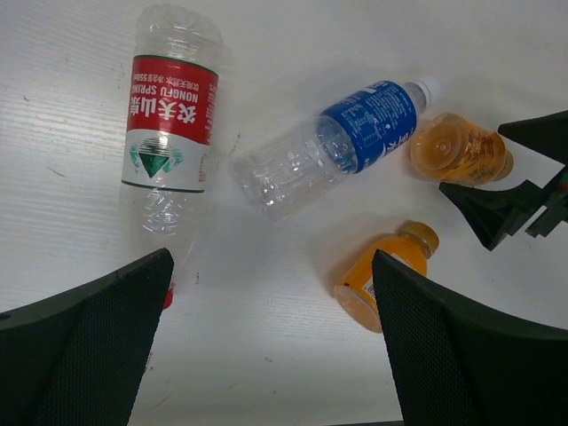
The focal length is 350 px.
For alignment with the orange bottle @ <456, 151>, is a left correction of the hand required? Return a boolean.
false
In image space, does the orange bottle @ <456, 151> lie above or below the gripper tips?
above
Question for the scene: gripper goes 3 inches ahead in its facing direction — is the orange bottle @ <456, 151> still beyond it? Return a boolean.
true
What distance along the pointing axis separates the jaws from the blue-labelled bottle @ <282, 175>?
approx. 6.3 inches
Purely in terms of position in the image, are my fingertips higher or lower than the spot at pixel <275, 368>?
higher
